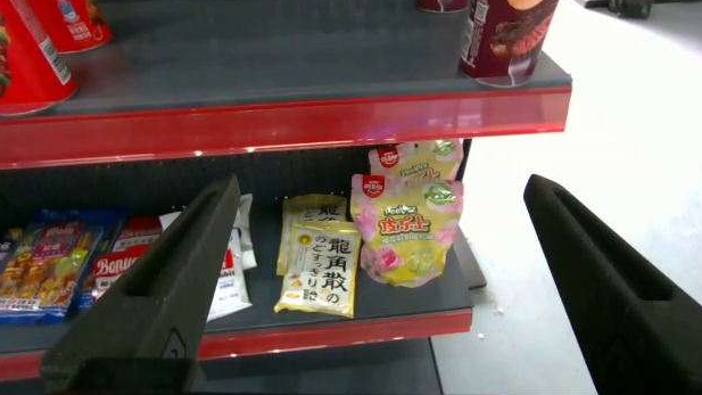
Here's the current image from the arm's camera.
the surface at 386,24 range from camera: 436 mm
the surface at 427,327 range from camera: 669 mm
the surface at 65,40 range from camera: 390 mm
